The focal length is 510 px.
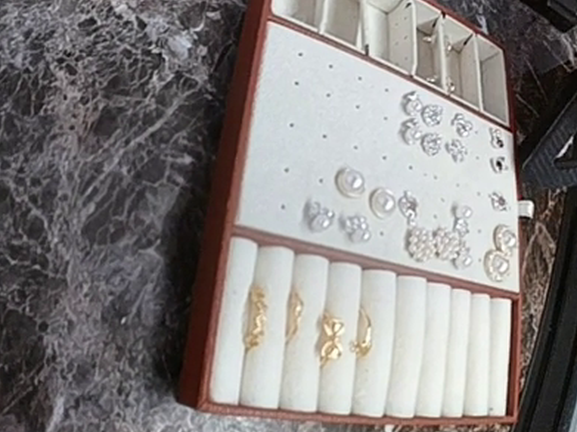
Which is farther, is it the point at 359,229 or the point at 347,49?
the point at 347,49

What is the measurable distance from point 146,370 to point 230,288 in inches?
1.65

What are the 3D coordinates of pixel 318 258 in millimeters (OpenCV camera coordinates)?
(11, 15, 180)

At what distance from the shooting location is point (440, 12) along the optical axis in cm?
25.0

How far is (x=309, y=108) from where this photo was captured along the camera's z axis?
0.637 feet

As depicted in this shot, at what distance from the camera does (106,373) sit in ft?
0.516

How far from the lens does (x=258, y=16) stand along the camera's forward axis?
0.197 metres

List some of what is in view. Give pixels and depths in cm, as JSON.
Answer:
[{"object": "counter", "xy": [3, 159], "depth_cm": 15.6}, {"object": "cream tray", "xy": [269, 130], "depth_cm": 18.3}]

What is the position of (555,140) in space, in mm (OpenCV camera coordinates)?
(136, -38, 231)

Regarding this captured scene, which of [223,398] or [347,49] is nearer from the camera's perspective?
[223,398]

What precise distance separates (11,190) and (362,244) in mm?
129

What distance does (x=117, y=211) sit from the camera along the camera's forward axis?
173 millimetres

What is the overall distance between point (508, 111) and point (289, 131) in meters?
0.144

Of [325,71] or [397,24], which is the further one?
[397,24]

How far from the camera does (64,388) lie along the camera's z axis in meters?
0.149

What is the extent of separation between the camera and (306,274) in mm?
177

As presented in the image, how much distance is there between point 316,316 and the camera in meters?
0.175

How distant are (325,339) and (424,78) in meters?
0.144
